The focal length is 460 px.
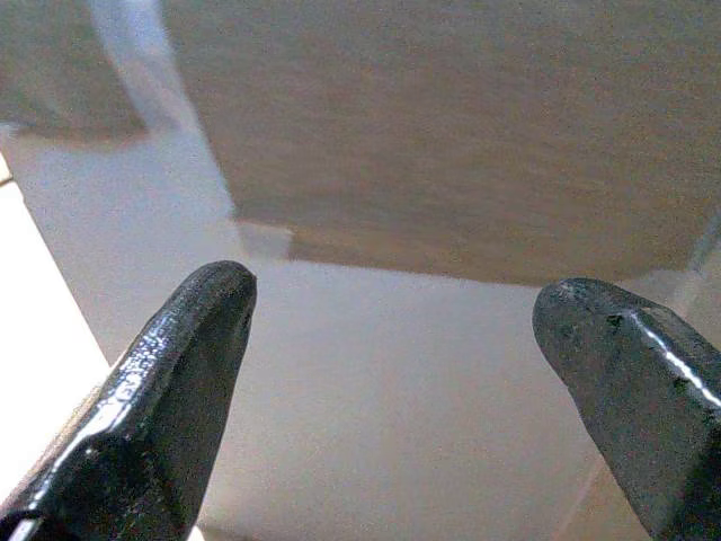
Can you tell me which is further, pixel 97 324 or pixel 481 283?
pixel 97 324

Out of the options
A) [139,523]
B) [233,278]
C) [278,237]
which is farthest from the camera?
[278,237]

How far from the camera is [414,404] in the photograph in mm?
428

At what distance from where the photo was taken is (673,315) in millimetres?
75

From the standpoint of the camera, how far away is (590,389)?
8.7cm

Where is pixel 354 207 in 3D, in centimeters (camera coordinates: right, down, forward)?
(-0.4, -4.0, 30.5)

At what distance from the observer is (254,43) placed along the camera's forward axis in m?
0.257

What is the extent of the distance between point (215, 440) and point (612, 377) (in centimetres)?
7.2

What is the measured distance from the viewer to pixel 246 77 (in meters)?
0.270

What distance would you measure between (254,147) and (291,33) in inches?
3.08

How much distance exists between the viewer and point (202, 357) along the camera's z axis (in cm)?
7.2

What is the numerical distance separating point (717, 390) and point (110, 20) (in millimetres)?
333

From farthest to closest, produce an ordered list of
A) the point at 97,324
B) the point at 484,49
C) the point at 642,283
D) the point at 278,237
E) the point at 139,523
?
1. the point at 97,324
2. the point at 278,237
3. the point at 642,283
4. the point at 484,49
5. the point at 139,523

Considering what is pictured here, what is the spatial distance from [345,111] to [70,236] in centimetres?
30.1

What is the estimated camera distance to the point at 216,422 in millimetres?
81

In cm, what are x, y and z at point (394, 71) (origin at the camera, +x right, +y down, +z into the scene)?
(1.8, -10.4, 24.1)

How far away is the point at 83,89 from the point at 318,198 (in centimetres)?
17.3

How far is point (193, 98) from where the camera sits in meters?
0.291

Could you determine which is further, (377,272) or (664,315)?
(377,272)

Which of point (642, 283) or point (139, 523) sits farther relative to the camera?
point (642, 283)

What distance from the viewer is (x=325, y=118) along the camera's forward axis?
0.269 meters

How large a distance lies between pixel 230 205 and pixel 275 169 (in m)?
0.055

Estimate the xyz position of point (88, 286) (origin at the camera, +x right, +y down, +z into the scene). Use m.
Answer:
(-0.272, 0.019, 0.453)
